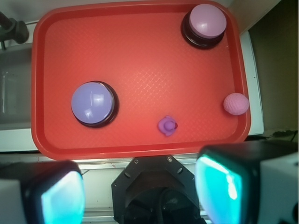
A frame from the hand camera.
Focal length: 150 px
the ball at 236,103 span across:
4 cm
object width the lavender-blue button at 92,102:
7 cm
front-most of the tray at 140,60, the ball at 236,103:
the ball
